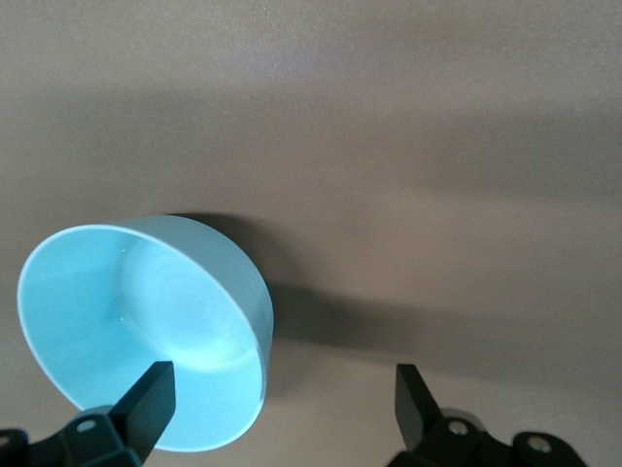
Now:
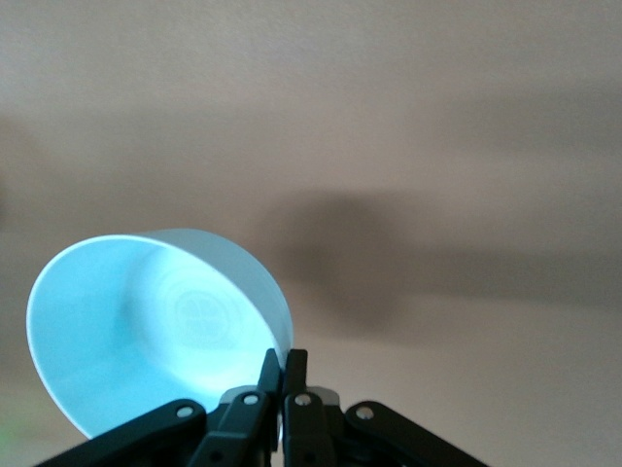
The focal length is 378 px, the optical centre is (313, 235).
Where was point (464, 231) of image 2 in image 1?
[145, 214]
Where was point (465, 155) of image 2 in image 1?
[124, 112]
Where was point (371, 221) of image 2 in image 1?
[45, 197]
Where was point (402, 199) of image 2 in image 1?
[71, 170]
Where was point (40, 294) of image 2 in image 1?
moved
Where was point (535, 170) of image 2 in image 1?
[205, 137]
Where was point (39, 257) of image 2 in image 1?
out of view
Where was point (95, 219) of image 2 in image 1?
out of view
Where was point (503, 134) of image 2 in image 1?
[159, 86]
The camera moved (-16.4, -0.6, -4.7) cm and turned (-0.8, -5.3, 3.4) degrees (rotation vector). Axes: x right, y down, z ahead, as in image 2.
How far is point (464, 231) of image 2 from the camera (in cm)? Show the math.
Match in image 1: (145, 214)
Lens distortion: small
Corrected for the turn = (145, 214) rotated by (0.8, 5.3, -3.4) degrees = (184, 218)
Disparity in x = 184 - 464 = -280 px
Pixels from centre = 184 - 313 = -129 px
Depth = (focal length · move right - pixels from centre · move ahead) / disparity = (378 · (-16.4) - (-129) · (-4.7)) / (-280) = (-6199.2 - 606.3) / (-280) = -6805.5 / (-280) = 24.3 cm
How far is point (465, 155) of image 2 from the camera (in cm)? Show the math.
Match in image 1: (124, 112)
Lens distortion: small
Corrected for the turn = (124, 112) rotated by (0.8, 5.3, -3.4) degrees = (158, 121)
Disparity in x = 158 - 465 = -307 px
Pixels from centre = 158 - 313 = -155 px
Depth = (focal length · move right - pixels from centre · move ahead) / disparity = (378 · (-16.4) - (-155) · (-4.7)) / (-307) = (-6199.2 - 728.5) / (-307) = -6927.7 / (-307) = 22.6 cm
